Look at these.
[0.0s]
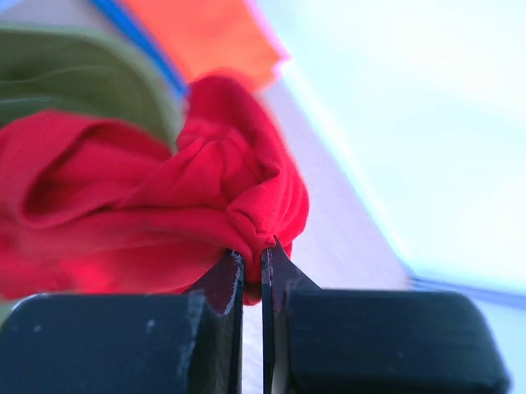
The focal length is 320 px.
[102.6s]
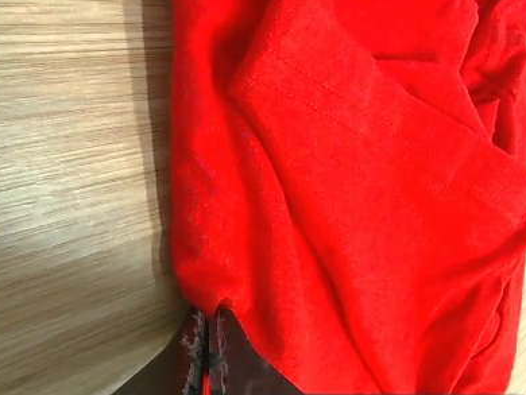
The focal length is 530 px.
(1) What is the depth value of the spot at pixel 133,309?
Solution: The depth of the spot at pixel 133,309 is 0.130 metres.
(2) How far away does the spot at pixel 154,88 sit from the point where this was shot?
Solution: The spot at pixel 154,88 has a depth from the camera of 0.124 metres.
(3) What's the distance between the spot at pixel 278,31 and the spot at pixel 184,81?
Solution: Taking depth into account, the spot at pixel 278,31 and the spot at pixel 184,81 are 0.030 metres apart.
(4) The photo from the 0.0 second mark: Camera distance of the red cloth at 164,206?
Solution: From where the picture was taken, the red cloth at 164,206 is about 0.150 metres away.
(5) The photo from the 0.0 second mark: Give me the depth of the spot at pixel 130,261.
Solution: The camera is separated from the spot at pixel 130,261 by 0.162 metres.
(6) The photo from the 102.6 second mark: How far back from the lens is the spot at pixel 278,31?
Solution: The photo places the spot at pixel 278,31 at a depth of 0.141 metres.
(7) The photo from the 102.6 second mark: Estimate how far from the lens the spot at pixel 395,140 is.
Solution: Measured from the camera, the spot at pixel 395,140 is 0.191 metres away.
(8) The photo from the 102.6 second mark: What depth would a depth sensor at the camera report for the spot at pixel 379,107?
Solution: The scene depth at the spot at pixel 379,107 is 0.180 metres.
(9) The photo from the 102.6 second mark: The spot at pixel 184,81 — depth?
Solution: Seen from the camera, the spot at pixel 184,81 lies at a depth of 0.127 metres.
